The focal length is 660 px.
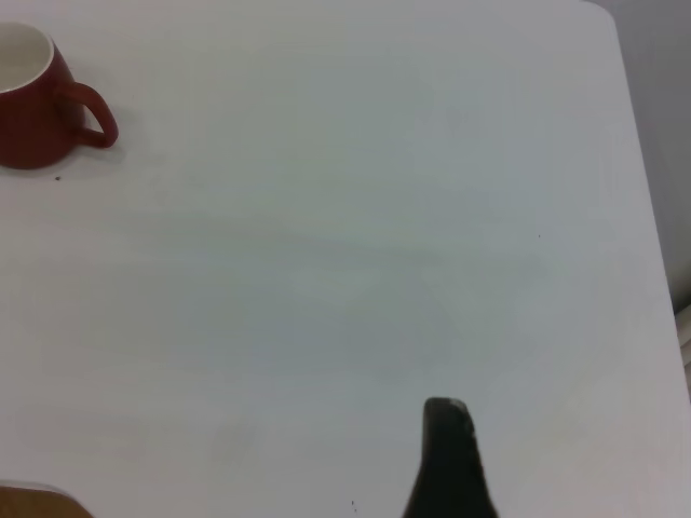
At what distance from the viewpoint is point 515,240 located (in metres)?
0.569

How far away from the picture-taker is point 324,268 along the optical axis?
537 mm

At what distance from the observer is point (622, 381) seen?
51.4 cm

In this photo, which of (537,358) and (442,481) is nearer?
(442,481)

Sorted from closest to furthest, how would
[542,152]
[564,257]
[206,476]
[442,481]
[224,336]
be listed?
[442,481] < [206,476] < [224,336] < [564,257] < [542,152]

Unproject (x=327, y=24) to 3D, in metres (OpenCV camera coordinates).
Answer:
(-0.012, -0.246, 0.674)

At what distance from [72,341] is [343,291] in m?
0.206

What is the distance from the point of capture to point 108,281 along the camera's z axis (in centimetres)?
51.0

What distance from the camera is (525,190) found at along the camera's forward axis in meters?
0.596

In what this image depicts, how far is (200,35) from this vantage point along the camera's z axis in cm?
64.9

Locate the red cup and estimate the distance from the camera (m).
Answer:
(38, 99), 0.496 m

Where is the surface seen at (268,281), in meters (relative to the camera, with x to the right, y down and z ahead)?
(-0.057, 0.013, 0.525)

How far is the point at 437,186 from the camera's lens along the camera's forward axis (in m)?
0.589

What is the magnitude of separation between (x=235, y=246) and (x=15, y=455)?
0.708 ft

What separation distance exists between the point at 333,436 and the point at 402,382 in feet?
0.219

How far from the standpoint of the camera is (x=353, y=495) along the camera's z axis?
451mm

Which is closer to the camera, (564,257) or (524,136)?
(564,257)

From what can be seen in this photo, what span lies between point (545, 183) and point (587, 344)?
157 millimetres
